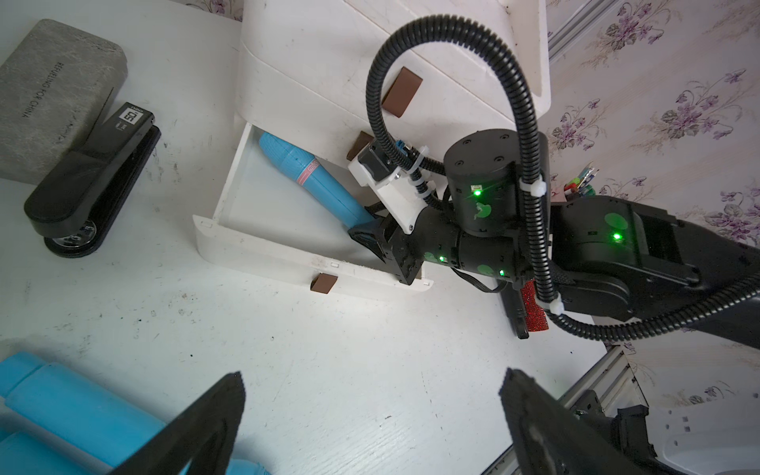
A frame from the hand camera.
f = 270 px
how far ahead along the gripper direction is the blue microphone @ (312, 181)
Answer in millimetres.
250 millimetres or so.

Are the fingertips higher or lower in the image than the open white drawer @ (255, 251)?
In the image, the fingertips appear lower than the open white drawer @ (255, 251).

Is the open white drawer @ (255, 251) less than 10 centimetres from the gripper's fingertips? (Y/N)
N

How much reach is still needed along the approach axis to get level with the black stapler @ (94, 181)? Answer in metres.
Approx. 0.158 metres.

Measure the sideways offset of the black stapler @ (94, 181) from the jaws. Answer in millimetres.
That's 238 millimetres to the left.

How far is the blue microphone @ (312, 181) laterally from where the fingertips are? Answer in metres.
Roughly 0.075 metres to the left.

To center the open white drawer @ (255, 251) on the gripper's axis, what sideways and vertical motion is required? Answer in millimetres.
The gripper should go 116 millimetres to the left and 43 millimetres down.

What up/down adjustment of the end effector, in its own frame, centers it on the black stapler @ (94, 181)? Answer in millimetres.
The TCP, moving up or down in gripper coordinates to center on the black stapler @ (94, 181), needs to go 24 millimetres up.

